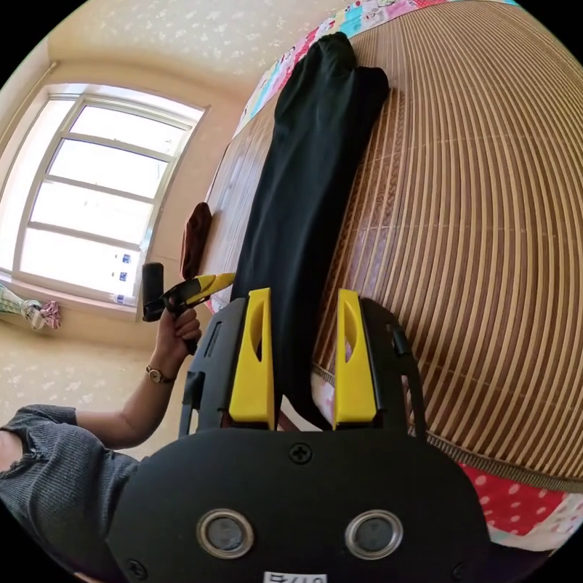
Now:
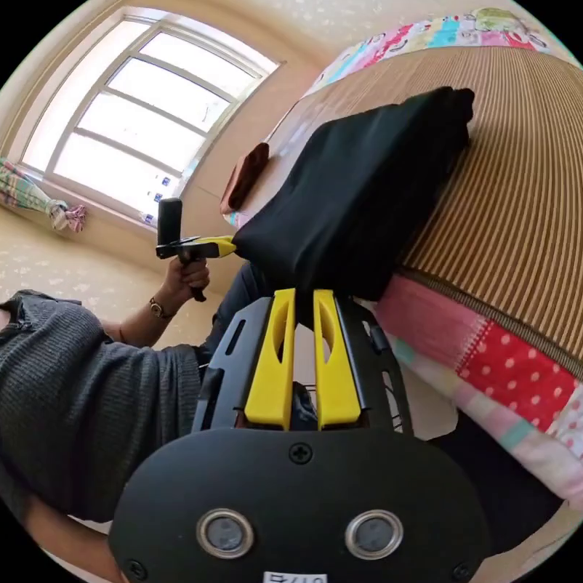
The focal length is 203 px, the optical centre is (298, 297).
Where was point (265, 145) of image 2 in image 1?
[204, 205]
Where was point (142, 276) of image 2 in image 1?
[129, 358]
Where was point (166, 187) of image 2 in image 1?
[128, 264]
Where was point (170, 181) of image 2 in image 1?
[130, 257]
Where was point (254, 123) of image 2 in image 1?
[195, 177]
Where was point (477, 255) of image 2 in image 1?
[456, 371]
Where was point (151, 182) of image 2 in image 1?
[112, 262]
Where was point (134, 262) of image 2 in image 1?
[118, 346]
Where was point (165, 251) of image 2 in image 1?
moved
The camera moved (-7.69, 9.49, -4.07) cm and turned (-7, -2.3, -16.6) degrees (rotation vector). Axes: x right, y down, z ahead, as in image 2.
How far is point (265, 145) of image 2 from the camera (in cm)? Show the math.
Same point in image 1: (204, 205)
Lens distortion: too large to triangulate
Depth by eye ≈ 69.3 cm
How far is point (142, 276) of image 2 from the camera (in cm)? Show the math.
Same point in image 1: (129, 358)
Lens distortion: too large to triangulate
Depth by eye ≈ 129.5 cm
